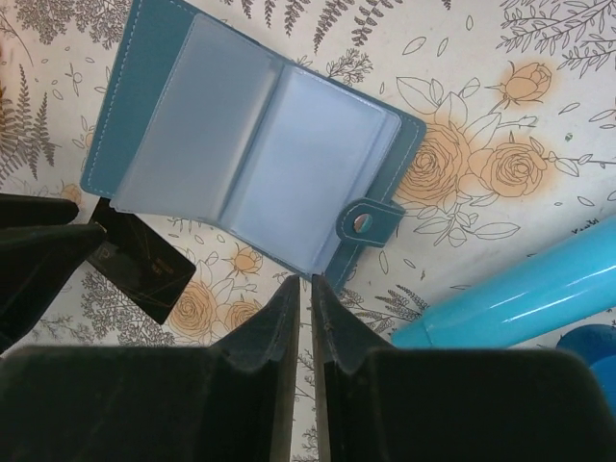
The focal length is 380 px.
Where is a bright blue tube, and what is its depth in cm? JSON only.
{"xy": [565, 284], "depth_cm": 15.4}
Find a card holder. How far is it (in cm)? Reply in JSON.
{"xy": [262, 149], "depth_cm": 20.7}
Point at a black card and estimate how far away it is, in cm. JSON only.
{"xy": [136, 259], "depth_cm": 25.4}
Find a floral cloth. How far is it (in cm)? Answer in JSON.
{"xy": [507, 79], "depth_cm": 17.6}
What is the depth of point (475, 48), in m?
0.178
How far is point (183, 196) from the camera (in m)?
0.206
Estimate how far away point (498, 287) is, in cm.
17.0
